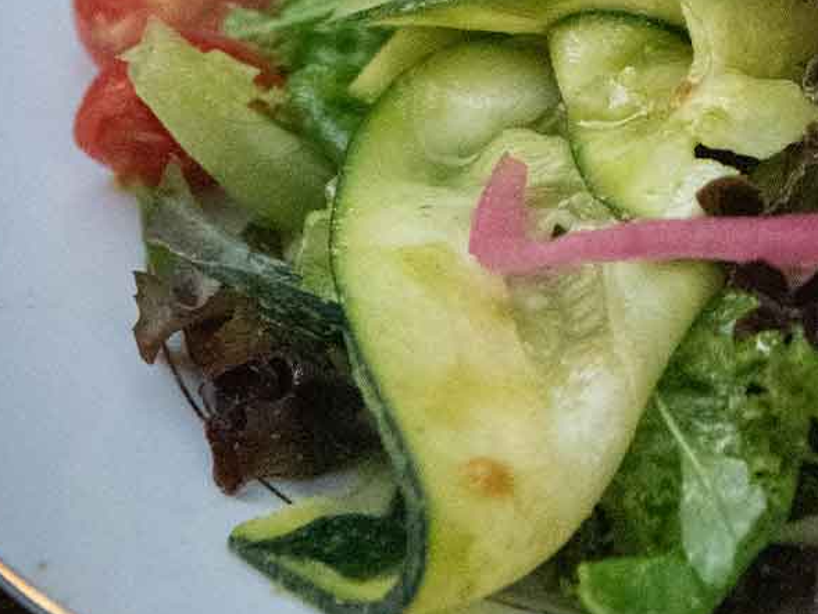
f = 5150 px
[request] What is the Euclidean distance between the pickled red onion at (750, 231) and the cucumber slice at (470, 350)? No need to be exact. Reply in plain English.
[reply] A string stretched from the pickled red onion at (750, 231) to the cucumber slice at (470, 350) would measure 3 cm.
